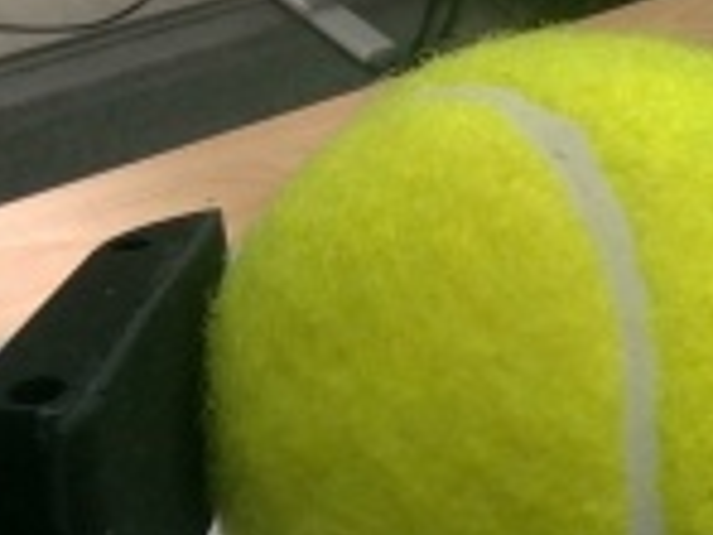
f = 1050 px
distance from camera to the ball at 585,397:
73 millimeters
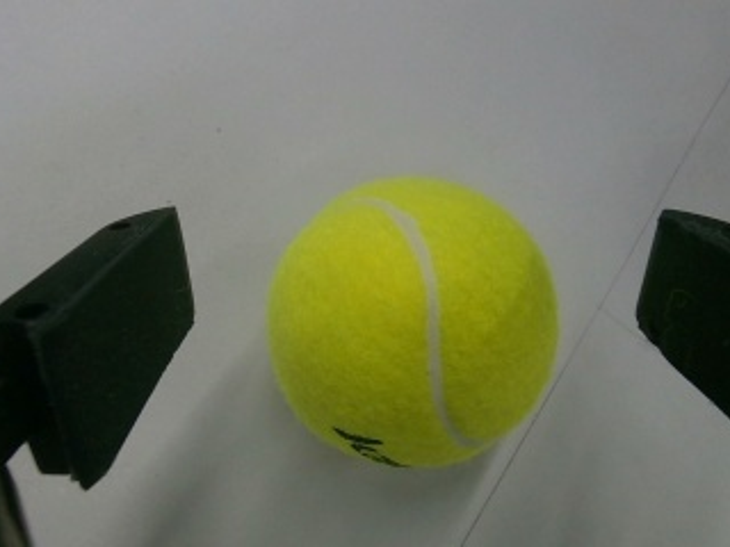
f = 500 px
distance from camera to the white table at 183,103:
170 millimeters
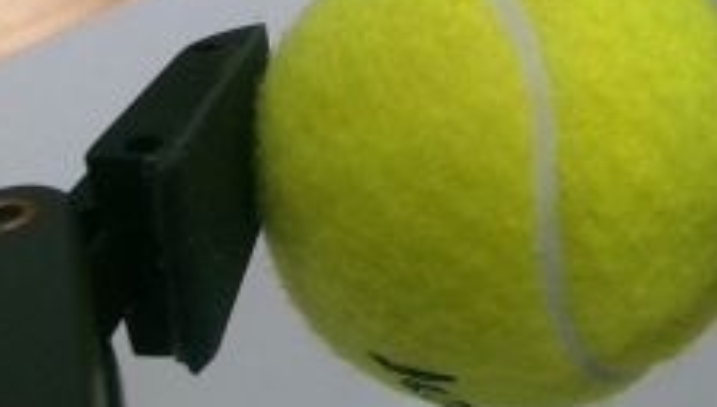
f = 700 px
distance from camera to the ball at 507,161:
73 millimeters
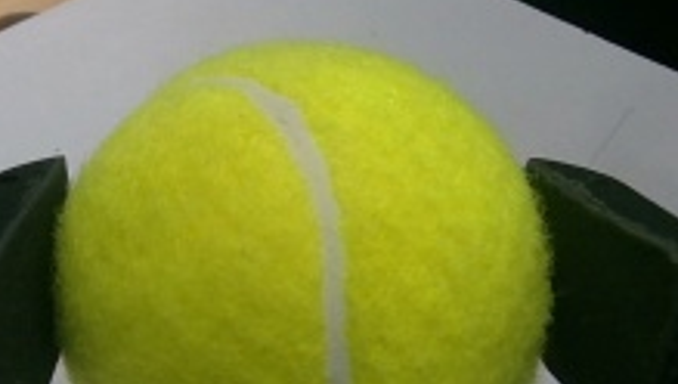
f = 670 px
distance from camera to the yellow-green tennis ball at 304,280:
75 millimeters
